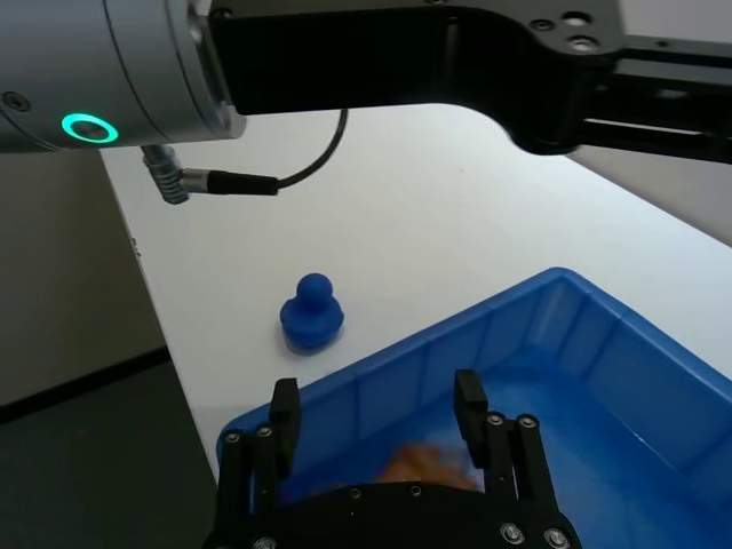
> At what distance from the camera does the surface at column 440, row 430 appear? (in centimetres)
28.3
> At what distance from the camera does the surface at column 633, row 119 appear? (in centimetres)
10.0
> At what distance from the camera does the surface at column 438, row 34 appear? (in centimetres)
10.4
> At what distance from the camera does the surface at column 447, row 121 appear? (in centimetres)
61.2
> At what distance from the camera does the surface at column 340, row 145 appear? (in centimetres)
56.1
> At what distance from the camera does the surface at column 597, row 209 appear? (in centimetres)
47.2
